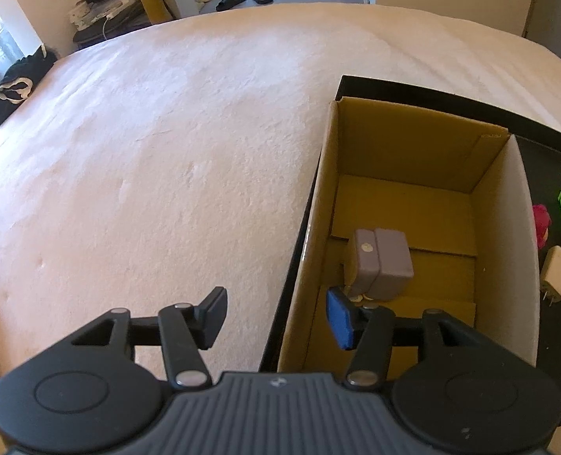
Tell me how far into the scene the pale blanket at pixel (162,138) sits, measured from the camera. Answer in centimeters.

36 cm

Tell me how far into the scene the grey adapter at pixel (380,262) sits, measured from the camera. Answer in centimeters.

19 cm

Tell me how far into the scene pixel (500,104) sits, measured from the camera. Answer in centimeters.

31 cm

